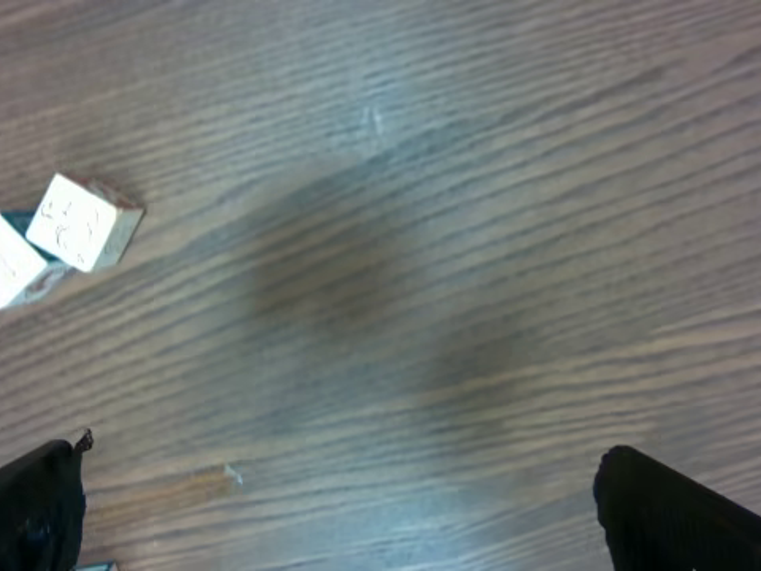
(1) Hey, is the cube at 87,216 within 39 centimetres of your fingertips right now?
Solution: Yes
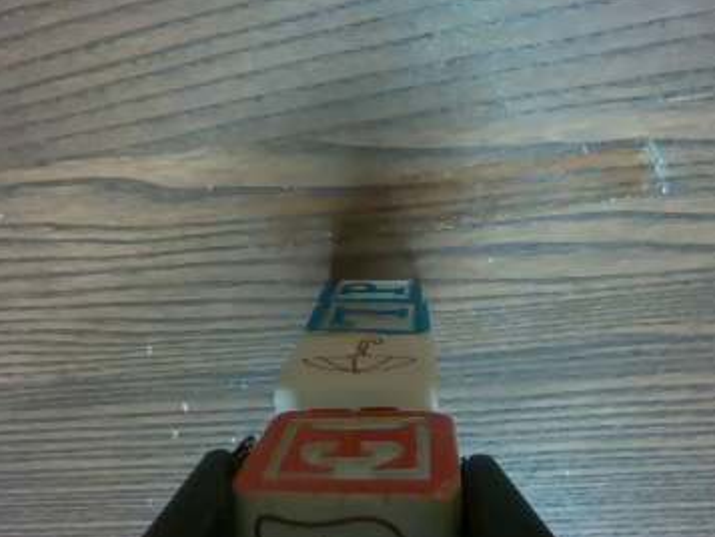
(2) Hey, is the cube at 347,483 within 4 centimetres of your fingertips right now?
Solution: Yes
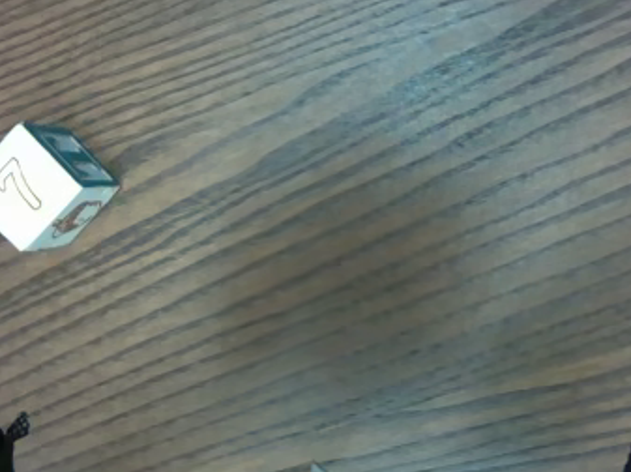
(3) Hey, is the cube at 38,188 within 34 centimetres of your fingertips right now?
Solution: Yes
